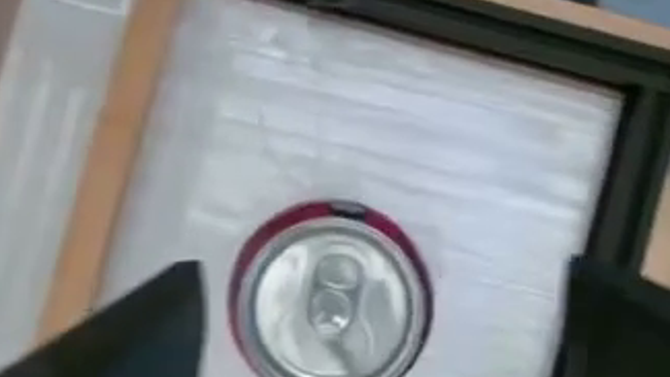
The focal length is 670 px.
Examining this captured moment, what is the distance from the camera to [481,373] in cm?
31.2

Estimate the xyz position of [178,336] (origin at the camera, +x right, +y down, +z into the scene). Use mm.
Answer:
(-21, 20, 91)

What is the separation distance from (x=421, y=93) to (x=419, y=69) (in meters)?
0.012

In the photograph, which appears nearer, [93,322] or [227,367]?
[93,322]

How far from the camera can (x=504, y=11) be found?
11.83 inches

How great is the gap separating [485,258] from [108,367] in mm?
261

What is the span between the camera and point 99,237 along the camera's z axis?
0.306m

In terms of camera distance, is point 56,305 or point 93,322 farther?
point 56,305

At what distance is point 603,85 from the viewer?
1.020 ft

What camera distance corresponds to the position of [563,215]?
312mm

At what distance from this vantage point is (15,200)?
316 millimetres

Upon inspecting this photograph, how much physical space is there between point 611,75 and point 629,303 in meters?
0.237

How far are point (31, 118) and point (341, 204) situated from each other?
154 mm

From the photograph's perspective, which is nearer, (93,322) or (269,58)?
(93,322)

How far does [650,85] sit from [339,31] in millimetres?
141

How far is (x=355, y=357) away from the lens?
12.30 inches

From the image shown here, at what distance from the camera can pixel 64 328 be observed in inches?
12.04

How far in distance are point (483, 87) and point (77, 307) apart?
21.4 cm

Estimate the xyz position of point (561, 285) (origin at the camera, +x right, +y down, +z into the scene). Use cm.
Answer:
(10.5, 4.5, 31.3)

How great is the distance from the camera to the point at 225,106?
315 mm

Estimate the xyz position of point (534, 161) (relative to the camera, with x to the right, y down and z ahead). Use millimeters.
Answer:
(93, -13, 312)
